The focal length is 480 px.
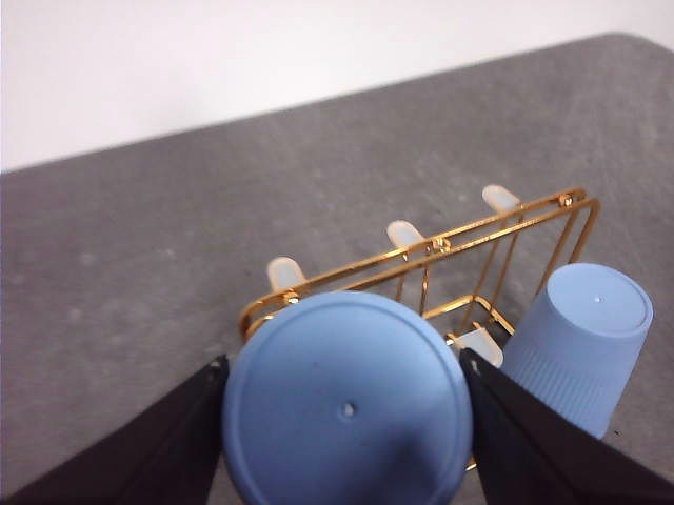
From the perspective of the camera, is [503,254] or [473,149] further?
[473,149]

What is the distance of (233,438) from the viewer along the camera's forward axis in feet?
0.338

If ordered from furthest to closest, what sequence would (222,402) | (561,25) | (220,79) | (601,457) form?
(561,25) > (220,79) > (222,402) > (601,457)

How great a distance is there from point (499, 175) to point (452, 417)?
53.5cm

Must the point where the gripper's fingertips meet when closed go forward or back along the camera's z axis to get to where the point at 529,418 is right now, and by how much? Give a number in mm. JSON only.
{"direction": "back", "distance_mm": 36}

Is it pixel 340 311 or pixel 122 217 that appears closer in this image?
pixel 340 311

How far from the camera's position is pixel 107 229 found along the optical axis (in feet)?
1.717

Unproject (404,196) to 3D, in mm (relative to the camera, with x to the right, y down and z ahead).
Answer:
(71, -68, 566)

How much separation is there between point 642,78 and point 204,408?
90.0 cm

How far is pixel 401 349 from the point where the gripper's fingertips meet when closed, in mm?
18

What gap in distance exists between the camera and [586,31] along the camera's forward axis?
2.838 ft

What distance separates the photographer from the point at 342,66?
692mm

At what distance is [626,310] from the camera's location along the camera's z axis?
0.885 feet

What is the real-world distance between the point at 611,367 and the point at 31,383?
1.413 ft

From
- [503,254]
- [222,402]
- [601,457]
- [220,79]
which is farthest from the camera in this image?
[220,79]

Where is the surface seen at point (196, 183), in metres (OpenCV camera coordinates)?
(-0.179, -0.084, 0.579)

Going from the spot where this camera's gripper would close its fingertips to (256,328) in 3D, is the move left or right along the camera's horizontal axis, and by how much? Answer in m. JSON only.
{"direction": "left", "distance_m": 0.046}

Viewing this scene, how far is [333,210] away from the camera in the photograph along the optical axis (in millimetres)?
547

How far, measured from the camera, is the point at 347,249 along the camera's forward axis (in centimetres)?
50.4

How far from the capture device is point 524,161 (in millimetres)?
616

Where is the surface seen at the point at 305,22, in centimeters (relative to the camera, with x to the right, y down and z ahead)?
(-5.0, -30.0, 62.4)

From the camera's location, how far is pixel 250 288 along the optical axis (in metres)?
0.467

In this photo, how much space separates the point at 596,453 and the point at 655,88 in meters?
0.856

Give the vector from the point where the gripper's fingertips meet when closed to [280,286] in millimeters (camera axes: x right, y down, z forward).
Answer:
(-39, -10, 157)

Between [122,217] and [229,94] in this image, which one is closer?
[122,217]
